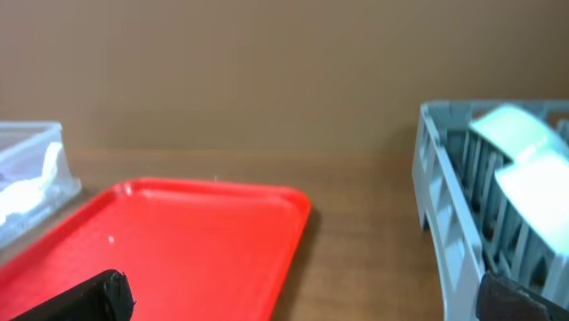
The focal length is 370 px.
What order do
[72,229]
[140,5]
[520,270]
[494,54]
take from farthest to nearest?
[140,5] > [494,54] > [72,229] > [520,270]

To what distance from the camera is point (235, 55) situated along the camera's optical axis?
0.596 meters

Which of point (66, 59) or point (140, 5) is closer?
point (140, 5)

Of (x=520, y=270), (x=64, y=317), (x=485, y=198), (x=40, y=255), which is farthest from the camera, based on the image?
(x=40, y=255)

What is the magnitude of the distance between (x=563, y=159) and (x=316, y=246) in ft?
0.805

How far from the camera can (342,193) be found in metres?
0.506

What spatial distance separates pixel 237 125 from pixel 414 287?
1.347 ft

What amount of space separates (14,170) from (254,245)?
320 mm

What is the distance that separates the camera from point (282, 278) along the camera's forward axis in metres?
0.357

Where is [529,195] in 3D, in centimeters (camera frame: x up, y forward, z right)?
(-2.7, 27.1, 18.6)

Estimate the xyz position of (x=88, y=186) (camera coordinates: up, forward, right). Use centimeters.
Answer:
(-4.1, 59.3, -30.6)

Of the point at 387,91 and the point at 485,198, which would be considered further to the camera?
the point at 387,91

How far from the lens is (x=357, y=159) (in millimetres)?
598

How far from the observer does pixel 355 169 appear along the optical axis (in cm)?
56.5

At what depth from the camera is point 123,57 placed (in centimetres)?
63.7

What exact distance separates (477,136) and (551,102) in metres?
0.138

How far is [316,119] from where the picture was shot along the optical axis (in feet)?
2.027

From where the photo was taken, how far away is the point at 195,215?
0.485 meters

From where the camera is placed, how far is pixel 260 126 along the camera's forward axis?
0.643 metres

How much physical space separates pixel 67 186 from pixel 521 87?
2.268ft

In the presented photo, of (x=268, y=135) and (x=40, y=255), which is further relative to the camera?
(x=268, y=135)

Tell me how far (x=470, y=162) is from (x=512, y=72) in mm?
178

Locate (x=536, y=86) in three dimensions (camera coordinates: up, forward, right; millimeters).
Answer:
(111, 528, 377)
